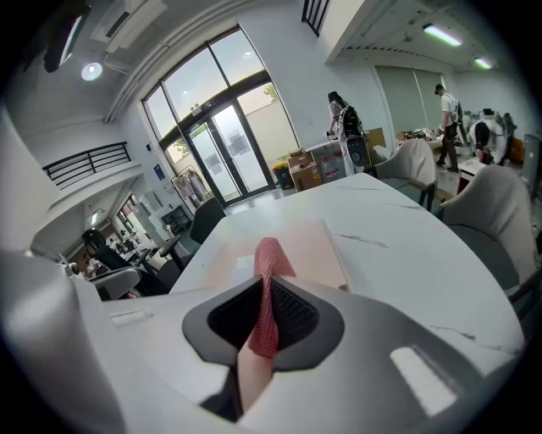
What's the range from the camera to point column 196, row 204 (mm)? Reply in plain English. Measured from the camera, point column 196, row 204 is 3515 mm away.
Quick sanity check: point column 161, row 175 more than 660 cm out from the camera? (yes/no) No
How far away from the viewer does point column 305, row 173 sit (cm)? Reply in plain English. Point column 305, row 173 lies at roughly 197.1 cm from the camera.
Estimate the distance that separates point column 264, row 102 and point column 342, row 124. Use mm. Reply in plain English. As the crow flies, point column 264, row 102 to point column 342, row 124 is 1841 mm.
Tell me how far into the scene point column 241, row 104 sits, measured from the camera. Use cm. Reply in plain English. The depth of point column 241, row 104 is 224.5 cm.
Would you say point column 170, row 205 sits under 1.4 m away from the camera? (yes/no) No
